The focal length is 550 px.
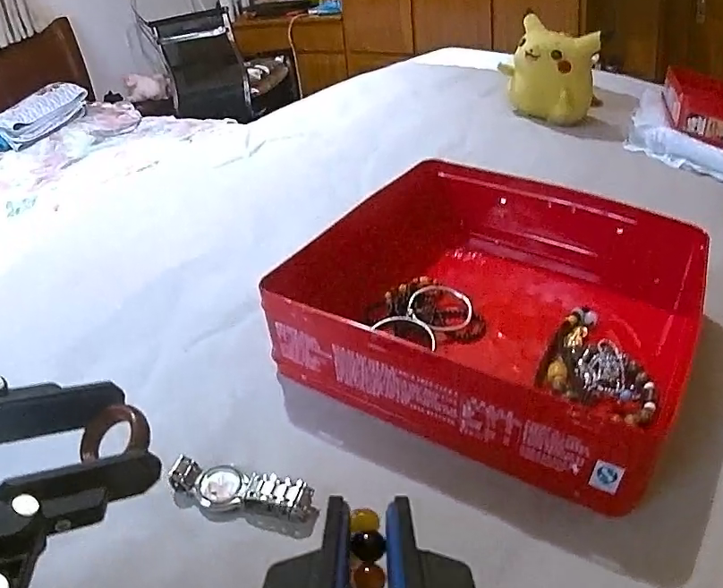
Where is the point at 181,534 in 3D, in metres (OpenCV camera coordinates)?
(-0.098, 0.126, 0.264)

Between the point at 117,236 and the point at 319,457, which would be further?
the point at 117,236

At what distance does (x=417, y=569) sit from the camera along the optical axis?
0.293 feet

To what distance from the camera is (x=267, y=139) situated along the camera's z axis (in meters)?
0.750

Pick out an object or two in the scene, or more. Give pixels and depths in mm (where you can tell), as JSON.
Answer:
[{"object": "bed", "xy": [51, 188], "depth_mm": 1712}, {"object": "silver watch", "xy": [243, 488], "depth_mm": 281}, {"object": "open red tin", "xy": [455, 414], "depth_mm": 282}, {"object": "ring", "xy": [114, 434]}, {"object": "yellow plush toy", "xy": [551, 69], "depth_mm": 693}, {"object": "beads", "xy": [368, 581], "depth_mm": 108}]

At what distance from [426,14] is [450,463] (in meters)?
2.338

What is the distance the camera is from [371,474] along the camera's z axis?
290 millimetres

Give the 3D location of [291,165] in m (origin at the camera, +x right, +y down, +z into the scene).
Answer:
(-0.085, -0.159, 0.659)

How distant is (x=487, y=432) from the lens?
0.275 meters

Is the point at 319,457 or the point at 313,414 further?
the point at 313,414

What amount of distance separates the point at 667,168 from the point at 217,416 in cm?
62.1

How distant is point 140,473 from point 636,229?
387 mm

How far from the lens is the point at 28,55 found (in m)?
2.162

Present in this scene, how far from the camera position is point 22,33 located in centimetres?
210.5

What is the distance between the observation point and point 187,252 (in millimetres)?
509

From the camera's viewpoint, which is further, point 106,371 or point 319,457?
point 106,371

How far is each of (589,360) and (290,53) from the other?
8.804 ft

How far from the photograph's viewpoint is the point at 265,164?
2.203ft
